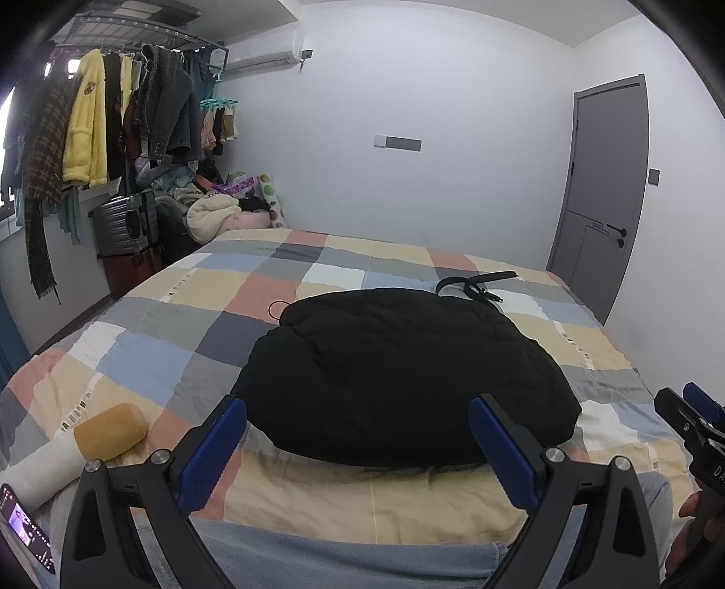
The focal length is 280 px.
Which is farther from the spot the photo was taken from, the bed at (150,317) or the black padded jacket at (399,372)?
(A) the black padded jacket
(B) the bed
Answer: B
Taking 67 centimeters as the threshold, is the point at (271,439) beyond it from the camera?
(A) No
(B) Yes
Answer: A
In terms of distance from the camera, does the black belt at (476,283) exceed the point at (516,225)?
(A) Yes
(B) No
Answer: B
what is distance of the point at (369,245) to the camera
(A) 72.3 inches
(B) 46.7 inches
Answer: B
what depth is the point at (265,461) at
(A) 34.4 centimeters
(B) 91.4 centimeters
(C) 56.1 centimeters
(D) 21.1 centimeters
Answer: A
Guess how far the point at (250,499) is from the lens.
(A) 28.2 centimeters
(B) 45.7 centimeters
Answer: A
